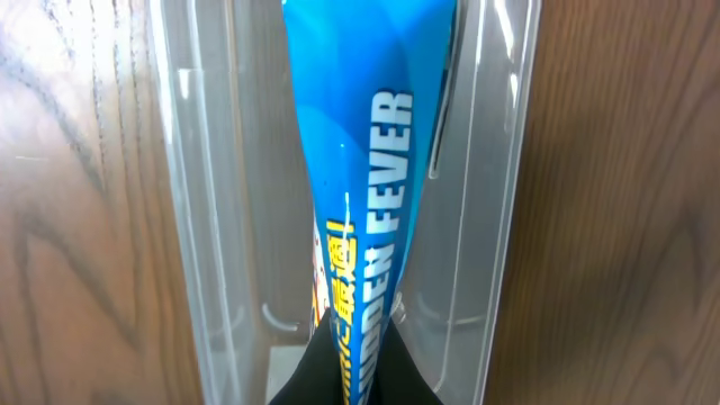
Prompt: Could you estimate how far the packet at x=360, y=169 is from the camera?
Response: Close to 5.8 centimeters.

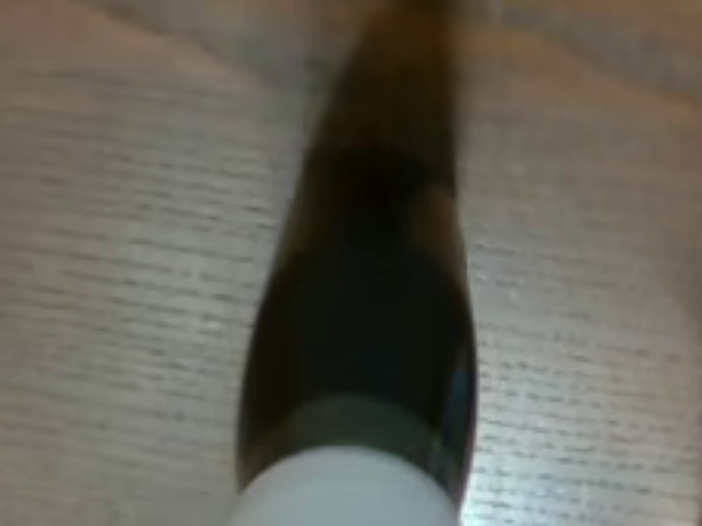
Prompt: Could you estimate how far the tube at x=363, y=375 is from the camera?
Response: Close to 12.7 centimeters.

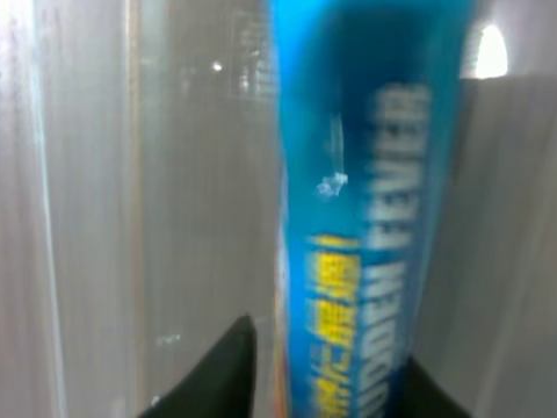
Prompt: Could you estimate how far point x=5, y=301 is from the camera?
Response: Close to 15.5 centimeters.

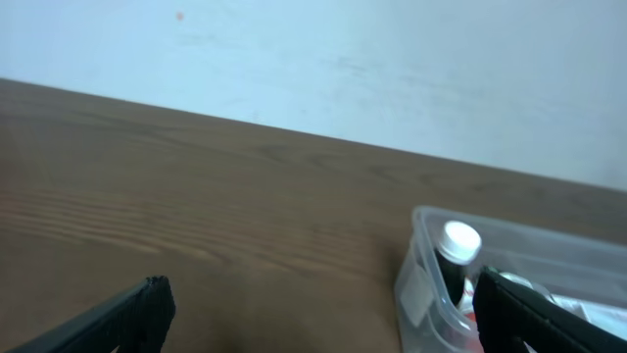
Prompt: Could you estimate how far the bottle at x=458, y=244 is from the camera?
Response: Close to 25.0 centimeters.

